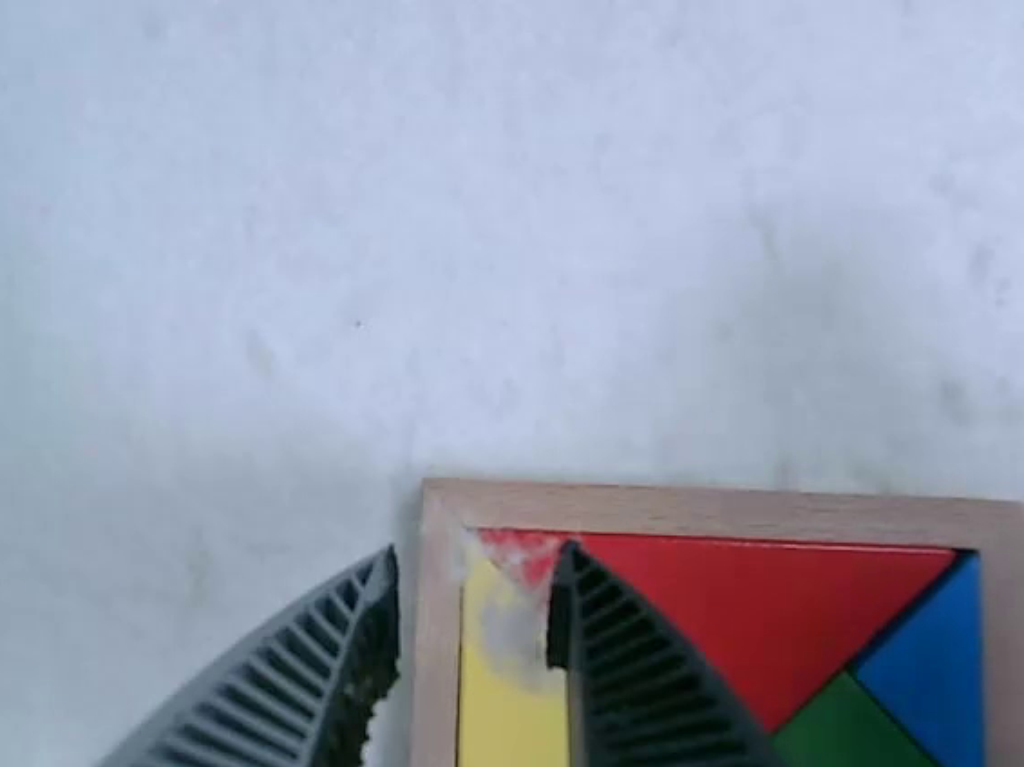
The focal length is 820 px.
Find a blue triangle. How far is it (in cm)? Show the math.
Position in the image: (921, 670)
Endpoints: (860, 680), (981, 678)
Size in the image = √((981 − 860)² + (680 − 678)²) = 121 px
True size ≈ 2.3 cm
Distance = focal length × true size ÷ size in the image = 820 × 2.3 ÷ 121 = 15.6 cm
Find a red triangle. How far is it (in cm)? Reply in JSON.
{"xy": [777, 614], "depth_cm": 15.9}
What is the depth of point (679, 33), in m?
0.180
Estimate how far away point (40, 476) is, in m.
0.176
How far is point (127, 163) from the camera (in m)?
0.181
